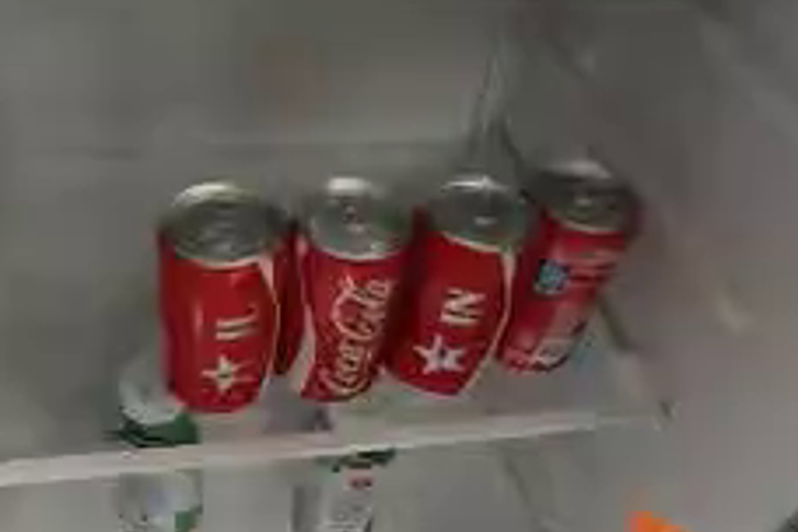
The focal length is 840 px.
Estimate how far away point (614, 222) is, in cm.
38.5
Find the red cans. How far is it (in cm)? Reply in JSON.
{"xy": [348, 292], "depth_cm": 36.8}
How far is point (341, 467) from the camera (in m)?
0.489
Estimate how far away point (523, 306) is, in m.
0.417
